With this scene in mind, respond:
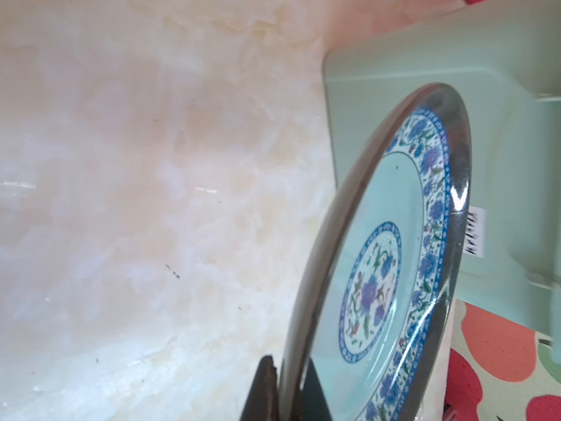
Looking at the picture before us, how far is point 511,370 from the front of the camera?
2.147 ft

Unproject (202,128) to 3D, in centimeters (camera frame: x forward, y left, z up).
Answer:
(22.8, 5.3, 5.3)

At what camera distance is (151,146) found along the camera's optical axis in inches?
8.11

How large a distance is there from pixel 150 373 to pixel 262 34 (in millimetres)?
239

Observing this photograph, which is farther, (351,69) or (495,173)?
(351,69)

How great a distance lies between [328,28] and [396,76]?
3.65 inches

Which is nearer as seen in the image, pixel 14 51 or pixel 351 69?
pixel 14 51

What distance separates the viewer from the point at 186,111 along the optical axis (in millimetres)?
218

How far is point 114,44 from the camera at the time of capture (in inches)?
7.20

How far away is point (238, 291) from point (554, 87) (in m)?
0.240

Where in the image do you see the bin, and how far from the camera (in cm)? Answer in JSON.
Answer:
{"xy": [538, 94], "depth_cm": 18.3}

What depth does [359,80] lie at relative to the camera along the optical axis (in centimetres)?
27.4

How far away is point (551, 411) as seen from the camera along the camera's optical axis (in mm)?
614

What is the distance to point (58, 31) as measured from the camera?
0.165 m

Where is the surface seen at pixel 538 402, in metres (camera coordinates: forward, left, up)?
(0.627, -0.467, -0.320)

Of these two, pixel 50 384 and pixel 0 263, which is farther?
pixel 50 384

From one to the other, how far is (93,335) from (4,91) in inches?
5.14

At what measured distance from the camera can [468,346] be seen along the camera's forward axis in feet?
2.323
